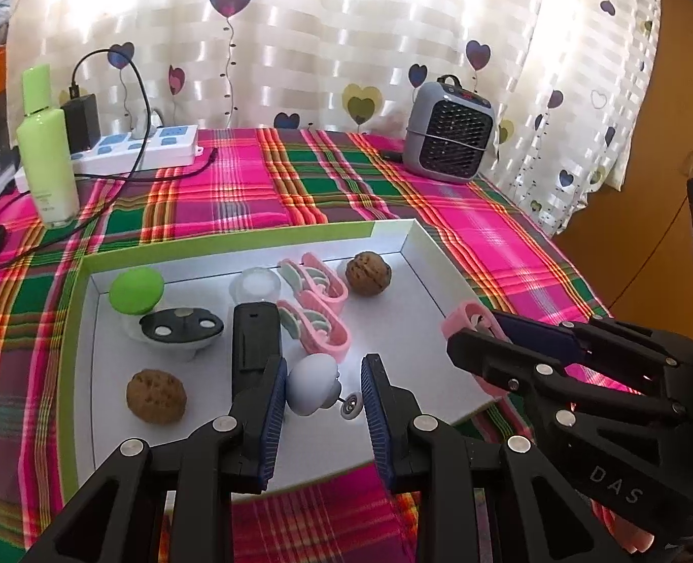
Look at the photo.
distance camera to the spot at x=254, y=86: 15 in.
camera-to-spot at x=484, y=59 distance: 18 in.
estimated depth of the spot at x=337, y=512: 5 in.
farther-by the spot at x=323, y=504 vs the spot at x=555, y=446: 2 in.
depth to the spot at x=135, y=393: 4 in.
the spot at x=282, y=217 depth value: 10 in.
